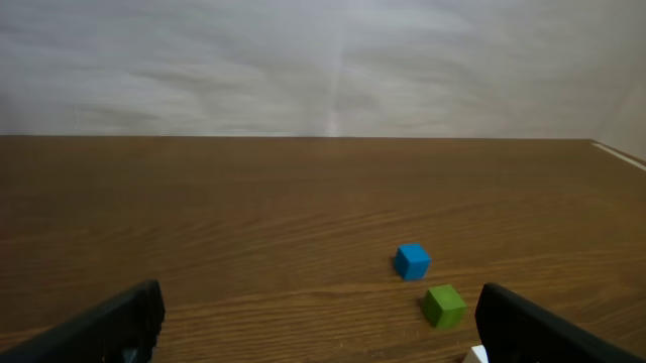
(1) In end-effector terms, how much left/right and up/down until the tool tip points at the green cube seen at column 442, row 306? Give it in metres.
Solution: right 0.107, down 0.162
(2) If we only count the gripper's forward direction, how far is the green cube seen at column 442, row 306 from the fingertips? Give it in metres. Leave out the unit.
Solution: 0.154
